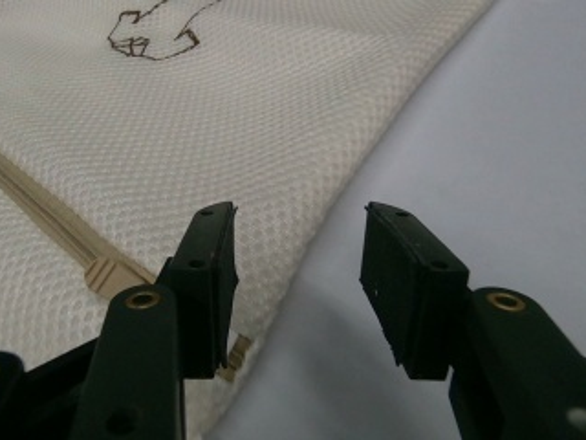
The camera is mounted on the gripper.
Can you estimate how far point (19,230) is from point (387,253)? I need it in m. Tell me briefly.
About 0.138 m.
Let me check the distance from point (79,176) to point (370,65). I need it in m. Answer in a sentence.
It comes to 0.134 m.
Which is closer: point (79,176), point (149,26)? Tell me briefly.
Closer: point (79,176)
